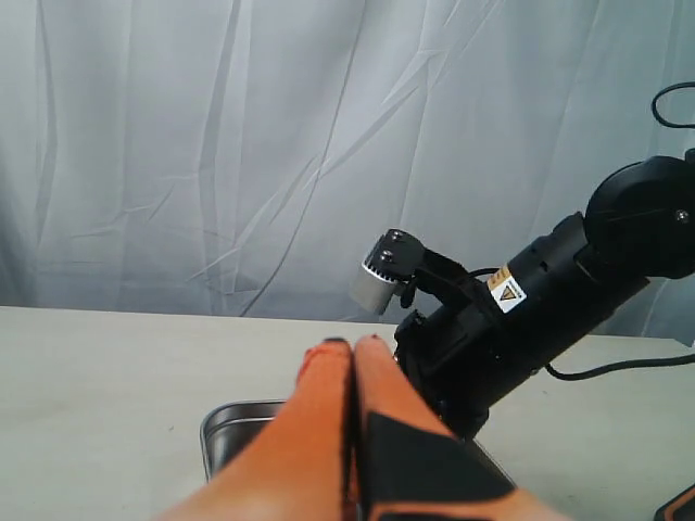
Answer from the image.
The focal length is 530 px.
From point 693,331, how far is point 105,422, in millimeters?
1092

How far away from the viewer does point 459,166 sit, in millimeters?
855

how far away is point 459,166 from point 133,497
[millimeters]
644

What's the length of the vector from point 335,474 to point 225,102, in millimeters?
717

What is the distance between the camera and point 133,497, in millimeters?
403

